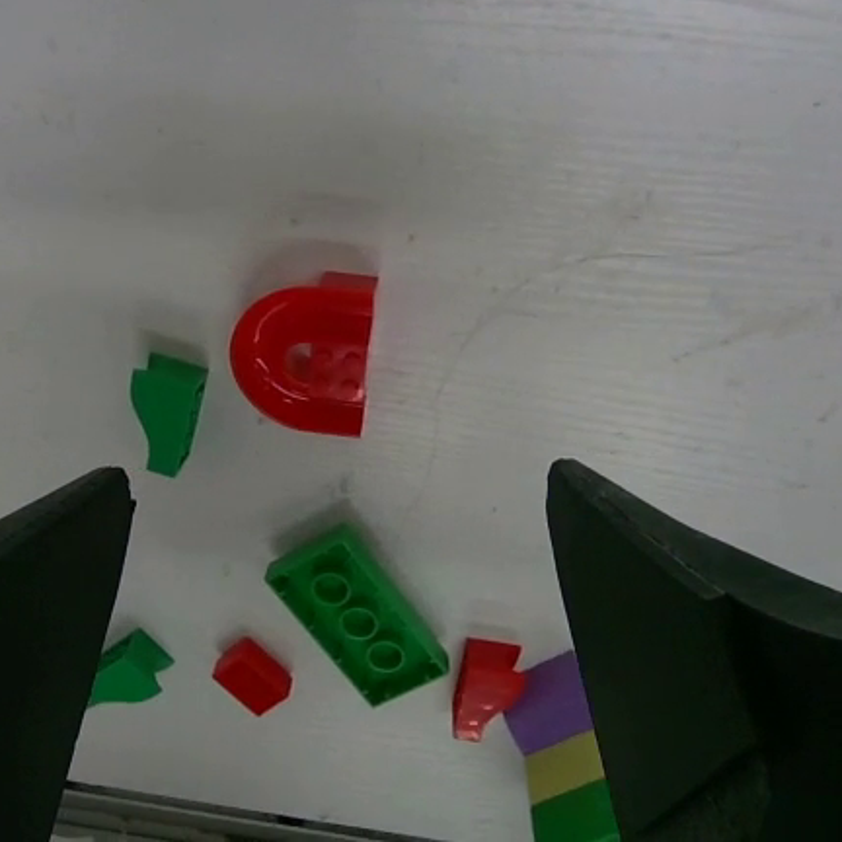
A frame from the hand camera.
Where would you grab the small green brick near (168,392), its left or right side, to pull it in toward the middle of the image?
right
Which direction, right or left, do you sweep the small green brick near (168,392) to get it farther from the gripper, as the camera sees it?
left
